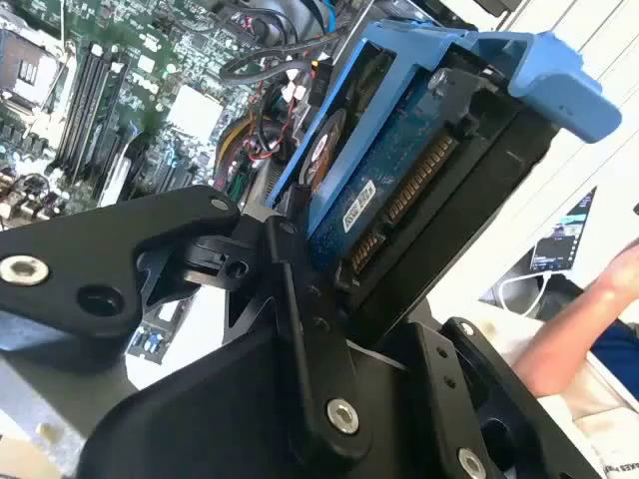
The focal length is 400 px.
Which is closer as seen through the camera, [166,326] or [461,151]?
[461,151]

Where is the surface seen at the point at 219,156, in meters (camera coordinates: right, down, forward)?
(-0.092, -0.076, 0.366)

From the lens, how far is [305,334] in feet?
0.26

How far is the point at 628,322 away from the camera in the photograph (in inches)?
30.62

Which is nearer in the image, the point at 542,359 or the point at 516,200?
the point at 516,200

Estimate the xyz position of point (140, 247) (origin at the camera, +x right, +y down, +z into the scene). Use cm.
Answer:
(-3.8, 0.2, 8.4)

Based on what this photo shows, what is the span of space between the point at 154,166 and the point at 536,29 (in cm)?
42.2

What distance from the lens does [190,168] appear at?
439 millimetres

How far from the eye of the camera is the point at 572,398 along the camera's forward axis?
25.30 inches

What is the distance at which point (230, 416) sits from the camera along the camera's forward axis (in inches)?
2.55

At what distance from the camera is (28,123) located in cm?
41.1

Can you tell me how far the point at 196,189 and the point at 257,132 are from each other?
0.25 m

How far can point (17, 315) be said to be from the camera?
5.9 centimetres

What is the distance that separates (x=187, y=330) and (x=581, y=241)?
24.37 inches

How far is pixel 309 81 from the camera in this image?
0.34m

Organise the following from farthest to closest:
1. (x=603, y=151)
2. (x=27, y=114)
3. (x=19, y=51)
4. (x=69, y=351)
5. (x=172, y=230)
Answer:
(x=603, y=151)
(x=27, y=114)
(x=19, y=51)
(x=172, y=230)
(x=69, y=351)

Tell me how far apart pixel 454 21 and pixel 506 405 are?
0.765 feet

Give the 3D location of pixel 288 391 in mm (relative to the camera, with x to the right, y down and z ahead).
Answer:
(-5, 28, 71)

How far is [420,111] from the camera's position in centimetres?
11.1

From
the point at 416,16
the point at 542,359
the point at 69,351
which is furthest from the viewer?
the point at 542,359

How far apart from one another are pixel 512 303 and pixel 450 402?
2.388 ft

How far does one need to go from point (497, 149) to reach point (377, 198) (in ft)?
0.12

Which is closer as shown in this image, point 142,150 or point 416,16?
point 416,16
